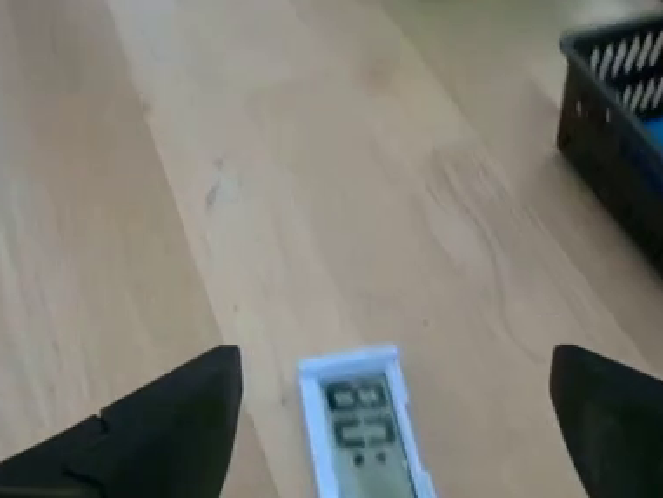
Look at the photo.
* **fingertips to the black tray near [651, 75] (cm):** right by 13, up by 5, forward by 17
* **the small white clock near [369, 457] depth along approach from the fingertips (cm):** 5
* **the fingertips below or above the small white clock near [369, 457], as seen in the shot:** above
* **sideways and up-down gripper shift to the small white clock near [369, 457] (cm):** left by 0, down by 6
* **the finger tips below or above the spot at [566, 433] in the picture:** above
